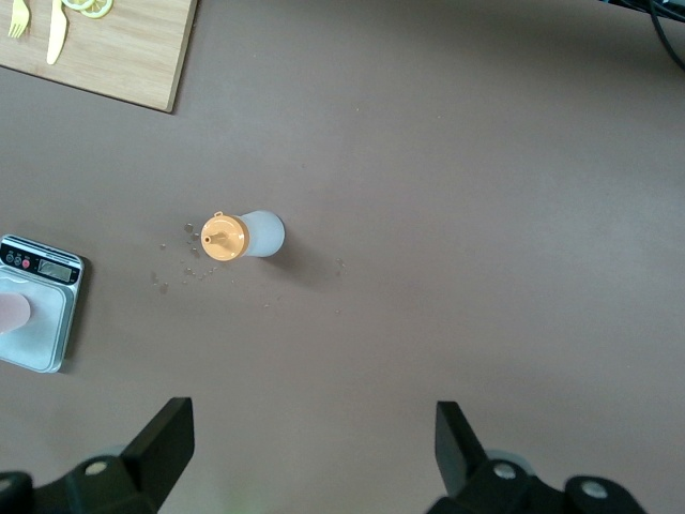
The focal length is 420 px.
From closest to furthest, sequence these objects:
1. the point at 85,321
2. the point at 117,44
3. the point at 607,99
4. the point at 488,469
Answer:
the point at 488,469 → the point at 607,99 → the point at 117,44 → the point at 85,321

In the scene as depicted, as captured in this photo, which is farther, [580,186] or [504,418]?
[504,418]

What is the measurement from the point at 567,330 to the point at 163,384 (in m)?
0.64

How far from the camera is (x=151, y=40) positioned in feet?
2.01

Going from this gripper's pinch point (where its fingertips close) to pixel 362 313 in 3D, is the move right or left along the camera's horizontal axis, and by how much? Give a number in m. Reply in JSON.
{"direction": "right", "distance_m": 0.037}

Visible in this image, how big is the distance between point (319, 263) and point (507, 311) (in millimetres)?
291

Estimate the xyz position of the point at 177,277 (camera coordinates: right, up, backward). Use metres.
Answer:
(-0.270, -0.030, -0.662)

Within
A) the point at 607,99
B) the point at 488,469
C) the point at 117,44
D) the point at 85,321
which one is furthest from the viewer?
the point at 85,321

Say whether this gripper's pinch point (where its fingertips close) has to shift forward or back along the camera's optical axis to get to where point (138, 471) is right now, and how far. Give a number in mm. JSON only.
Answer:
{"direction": "back", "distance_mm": 51}

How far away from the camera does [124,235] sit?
0.66 metres

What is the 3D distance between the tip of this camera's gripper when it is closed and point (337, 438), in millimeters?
545

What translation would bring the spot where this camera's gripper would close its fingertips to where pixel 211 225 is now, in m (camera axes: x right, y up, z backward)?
(-0.145, 0.099, -0.317)

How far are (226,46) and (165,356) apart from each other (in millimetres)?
496

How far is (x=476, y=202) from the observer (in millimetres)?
605

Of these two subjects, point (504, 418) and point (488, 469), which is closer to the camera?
point (488, 469)

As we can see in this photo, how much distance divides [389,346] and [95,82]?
60.3 cm

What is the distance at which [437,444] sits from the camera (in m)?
0.14

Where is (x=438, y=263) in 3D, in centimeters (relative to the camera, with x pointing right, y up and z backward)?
(13.9, -0.7, -61.9)

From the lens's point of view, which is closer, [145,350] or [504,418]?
[504,418]

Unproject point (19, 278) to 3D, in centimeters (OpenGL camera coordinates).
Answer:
(-51.6, -3.2, -65.0)

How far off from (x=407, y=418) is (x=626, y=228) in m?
0.43

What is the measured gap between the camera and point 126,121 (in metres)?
0.64

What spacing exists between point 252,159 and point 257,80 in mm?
116

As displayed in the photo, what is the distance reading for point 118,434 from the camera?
698 mm

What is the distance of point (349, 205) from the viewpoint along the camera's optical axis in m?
0.62

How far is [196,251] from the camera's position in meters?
0.65

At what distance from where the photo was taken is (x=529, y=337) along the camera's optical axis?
2.020ft
